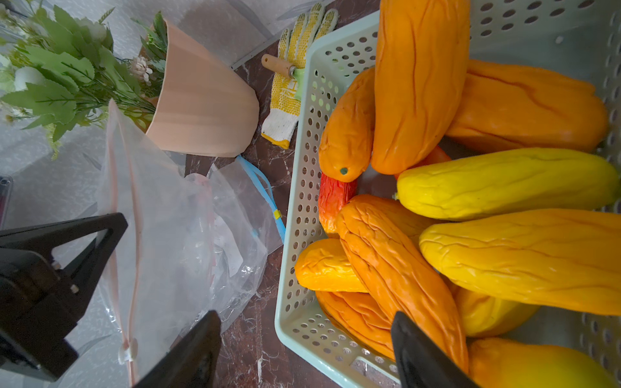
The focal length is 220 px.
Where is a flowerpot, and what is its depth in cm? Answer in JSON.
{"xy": [201, 110], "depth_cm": 35.2}
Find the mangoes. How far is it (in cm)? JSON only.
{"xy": [504, 181], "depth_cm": 14.7}
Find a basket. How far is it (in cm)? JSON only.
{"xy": [296, 218], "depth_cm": 27.2}
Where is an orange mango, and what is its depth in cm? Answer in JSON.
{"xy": [396, 268], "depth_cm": 17.2}
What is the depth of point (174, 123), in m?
0.34
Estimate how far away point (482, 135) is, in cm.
18.4
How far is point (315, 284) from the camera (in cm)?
24.8
